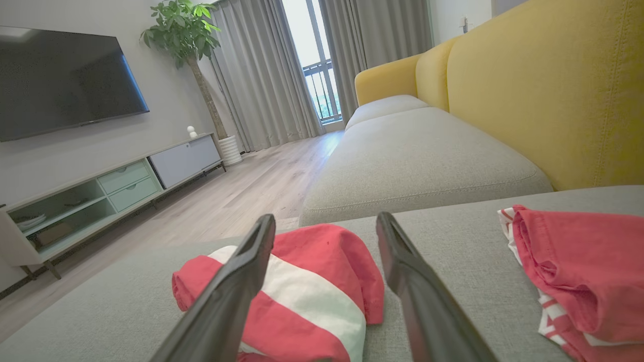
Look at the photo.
Prompt: If I'm looking through this camera, how far away is the point at (x=382, y=299)? Reply in plain English.
Response: I'd say 0.21 m.

Prompt: Camera-wise, the point at (x=80, y=211) or the point at (x=349, y=46), which is closer? Reply in plain English.
Response: The point at (x=80, y=211), by the look of it.

Prompt: Which is nearer to the camera, would you say: the point at (x=173, y=60) or the point at (x=290, y=53)? Reply in plain English.
Response: the point at (x=173, y=60)

